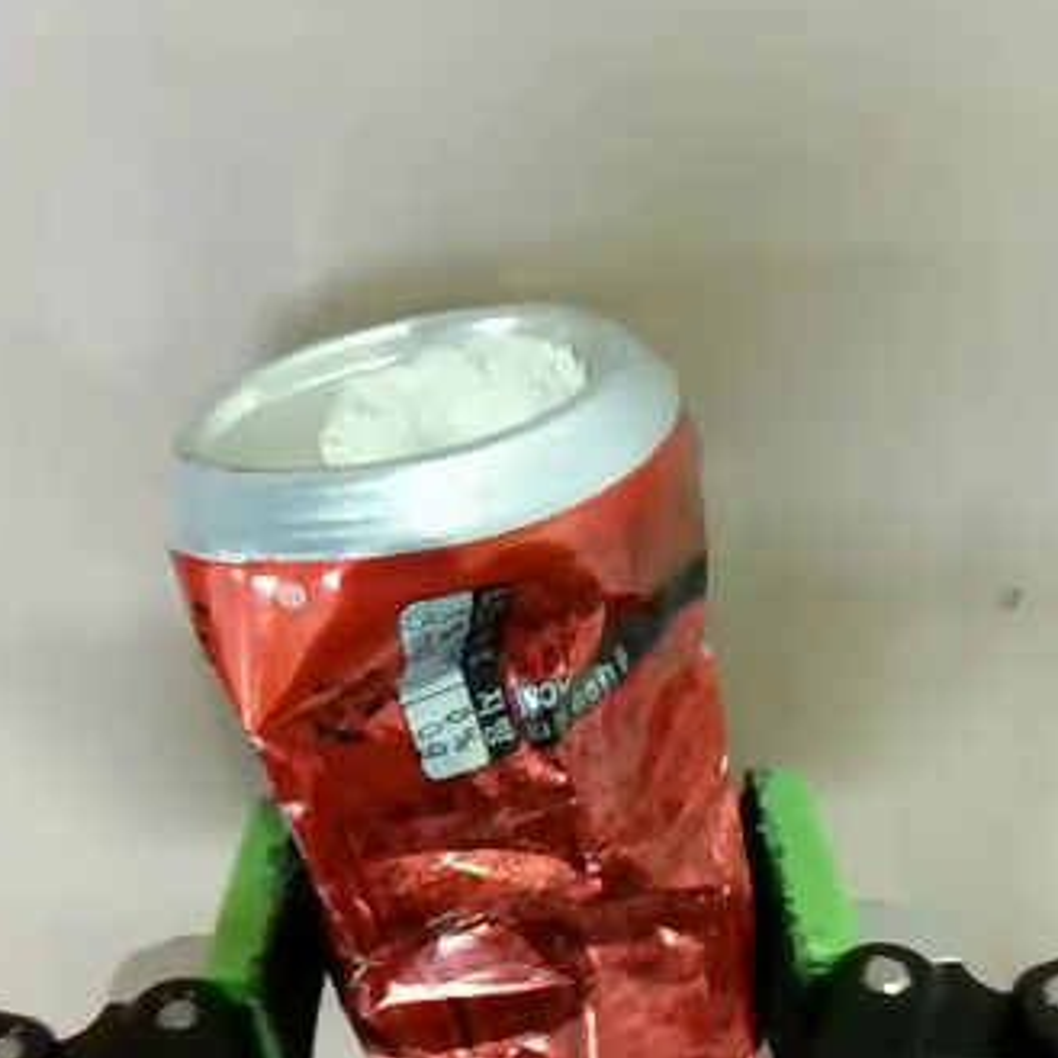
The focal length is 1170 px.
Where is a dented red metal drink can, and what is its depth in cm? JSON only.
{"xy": [451, 638], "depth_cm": 10.3}
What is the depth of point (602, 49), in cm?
11.7
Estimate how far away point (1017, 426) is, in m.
0.137
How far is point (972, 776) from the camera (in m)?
0.162
